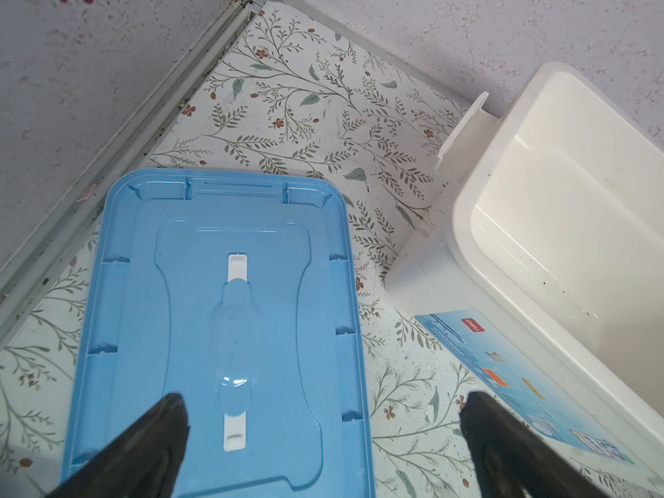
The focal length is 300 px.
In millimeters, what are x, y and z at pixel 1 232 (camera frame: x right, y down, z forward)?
(-320, -16, 283)

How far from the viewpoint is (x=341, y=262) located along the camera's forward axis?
1.106 feet

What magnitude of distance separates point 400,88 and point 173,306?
0.415 m

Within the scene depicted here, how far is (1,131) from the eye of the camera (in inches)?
9.60

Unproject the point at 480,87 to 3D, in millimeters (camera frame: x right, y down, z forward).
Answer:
(247, -252, 490)

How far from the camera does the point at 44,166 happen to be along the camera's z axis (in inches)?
11.66

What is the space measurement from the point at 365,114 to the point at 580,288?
367mm

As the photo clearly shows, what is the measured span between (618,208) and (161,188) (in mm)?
481

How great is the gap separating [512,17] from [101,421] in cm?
62.8

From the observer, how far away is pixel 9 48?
0.734 ft

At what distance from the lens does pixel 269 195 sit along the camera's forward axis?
1.110ft

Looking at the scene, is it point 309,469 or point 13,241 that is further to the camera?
point 13,241

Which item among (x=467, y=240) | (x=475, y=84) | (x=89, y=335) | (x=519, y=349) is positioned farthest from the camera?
(x=475, y=84)

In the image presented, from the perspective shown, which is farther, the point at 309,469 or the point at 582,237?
the point at 582,237

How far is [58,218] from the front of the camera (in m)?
0.321

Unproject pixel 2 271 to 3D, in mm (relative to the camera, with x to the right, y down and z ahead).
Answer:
(-335, 21, 298)

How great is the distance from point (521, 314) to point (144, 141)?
0.393m

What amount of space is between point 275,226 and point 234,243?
47 millimetres

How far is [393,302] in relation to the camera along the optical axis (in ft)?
1.137

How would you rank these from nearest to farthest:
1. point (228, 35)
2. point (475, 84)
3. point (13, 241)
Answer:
point (13, 241)
point (228, 35)
point (475, 84)

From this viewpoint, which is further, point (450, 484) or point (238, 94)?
point (238, 94)

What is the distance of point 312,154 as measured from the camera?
376 mm

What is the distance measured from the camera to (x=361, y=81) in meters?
0.434
